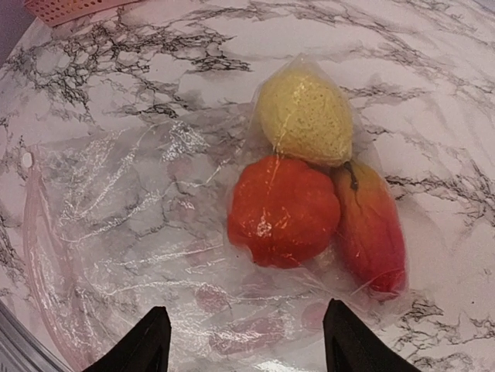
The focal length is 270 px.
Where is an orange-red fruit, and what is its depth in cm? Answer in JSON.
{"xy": [284, 215], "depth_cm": 16.1}
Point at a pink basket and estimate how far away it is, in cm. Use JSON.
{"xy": [54, 12], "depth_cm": 31.7}
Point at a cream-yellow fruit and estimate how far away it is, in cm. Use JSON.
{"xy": [303, 114], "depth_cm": 17.2}
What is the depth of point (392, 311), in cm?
18.7
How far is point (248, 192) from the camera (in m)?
0.174
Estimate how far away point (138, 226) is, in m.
0.236
